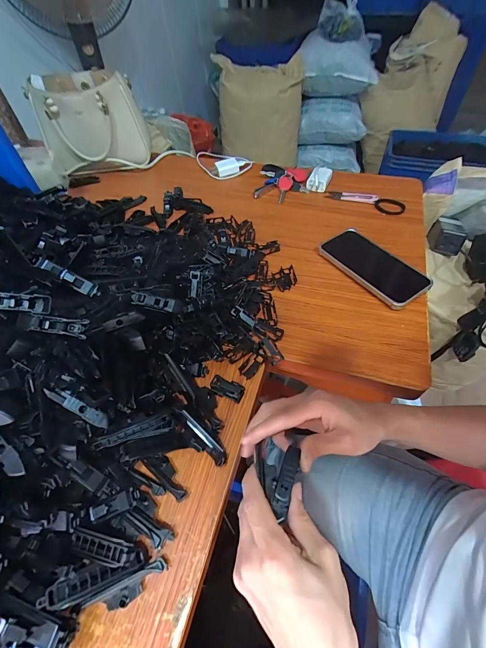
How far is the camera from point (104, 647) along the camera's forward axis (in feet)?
0.83

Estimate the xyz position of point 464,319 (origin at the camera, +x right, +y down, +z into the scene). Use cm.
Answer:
(43.9, -0.8, 60.7)

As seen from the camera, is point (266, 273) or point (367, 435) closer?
point (367, 435)

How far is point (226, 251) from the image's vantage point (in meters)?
0.52

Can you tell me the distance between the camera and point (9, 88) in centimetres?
94.1

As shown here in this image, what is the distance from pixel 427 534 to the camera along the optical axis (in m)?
0.35

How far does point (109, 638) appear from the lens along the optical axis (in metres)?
0.26

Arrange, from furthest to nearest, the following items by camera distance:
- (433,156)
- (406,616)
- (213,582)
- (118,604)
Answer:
1. (433,156)
2. (213,582)
3. (406,616)
4. (118,604)

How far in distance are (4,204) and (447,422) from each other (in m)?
0.64

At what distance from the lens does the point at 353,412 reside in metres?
0.28

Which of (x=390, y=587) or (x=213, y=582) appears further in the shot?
(x=213, y=582)

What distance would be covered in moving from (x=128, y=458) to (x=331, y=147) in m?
1.91

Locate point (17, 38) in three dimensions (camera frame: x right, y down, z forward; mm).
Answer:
(-681, -863, 927)

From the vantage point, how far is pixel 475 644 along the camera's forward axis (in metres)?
0.24

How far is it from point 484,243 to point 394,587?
0.61 metres

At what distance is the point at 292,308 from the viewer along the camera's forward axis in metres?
0.46

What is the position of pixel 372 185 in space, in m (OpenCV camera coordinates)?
(0.265, -0.284, 0.627)

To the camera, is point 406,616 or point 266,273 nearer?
point 406,616

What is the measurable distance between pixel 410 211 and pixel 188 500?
23.51 inches

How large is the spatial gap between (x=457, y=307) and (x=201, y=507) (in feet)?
2.07

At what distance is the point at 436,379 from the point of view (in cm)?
75.8

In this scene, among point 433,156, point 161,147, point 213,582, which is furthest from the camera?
point 433,156

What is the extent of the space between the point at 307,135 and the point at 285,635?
2.02 m
